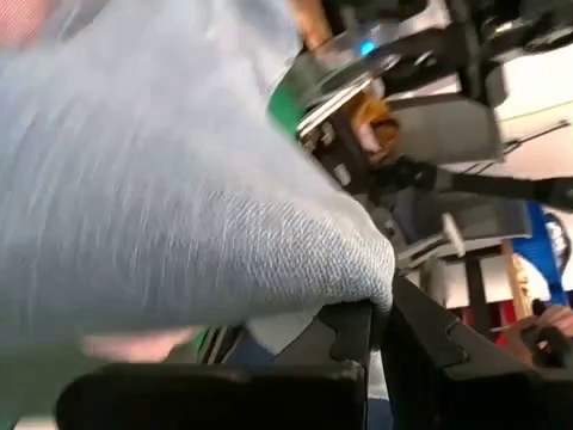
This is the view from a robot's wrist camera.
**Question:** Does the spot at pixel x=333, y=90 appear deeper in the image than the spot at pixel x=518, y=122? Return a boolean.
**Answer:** false

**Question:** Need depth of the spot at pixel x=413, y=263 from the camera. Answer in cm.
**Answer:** 209.7

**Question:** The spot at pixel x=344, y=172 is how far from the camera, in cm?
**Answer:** 78.6

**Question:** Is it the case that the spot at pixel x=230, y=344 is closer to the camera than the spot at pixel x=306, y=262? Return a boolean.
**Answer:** false

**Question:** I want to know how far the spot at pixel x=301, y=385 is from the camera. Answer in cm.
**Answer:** 3.5

